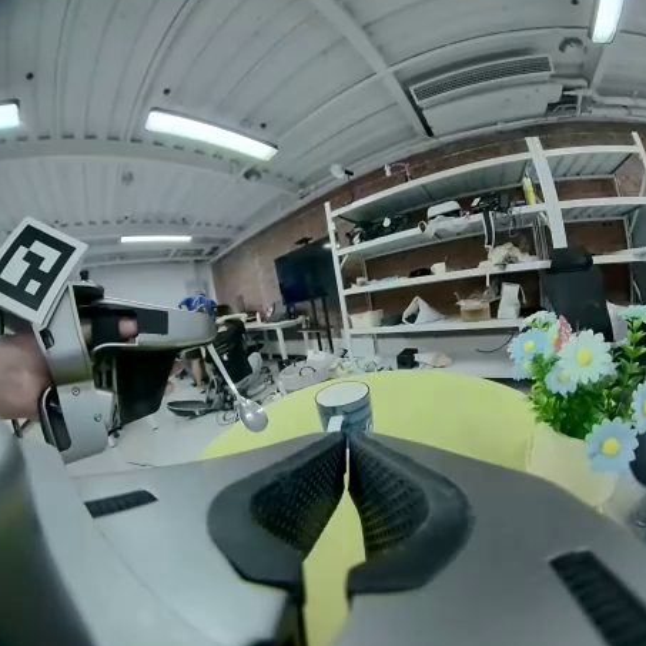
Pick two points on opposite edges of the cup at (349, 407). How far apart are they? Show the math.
Real size ≈ 7.6 cm
Endpoints: (319, 414), (371, 403)
Size in the image = sqrt((371 - 319)^2 + (414 - 403)^2) = 53 px
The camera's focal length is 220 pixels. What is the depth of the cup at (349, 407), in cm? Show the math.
Distance = focal length * real size / size in the image = 220 * 7.6 / 53 = 31.5 cm
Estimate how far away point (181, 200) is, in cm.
292.8
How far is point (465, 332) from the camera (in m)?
2.36
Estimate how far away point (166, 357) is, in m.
0.16
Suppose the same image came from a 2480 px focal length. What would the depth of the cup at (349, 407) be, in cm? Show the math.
Distance = focal length * real size / size in the image = 2480 * 7.6 / 53 = 355.6 cm
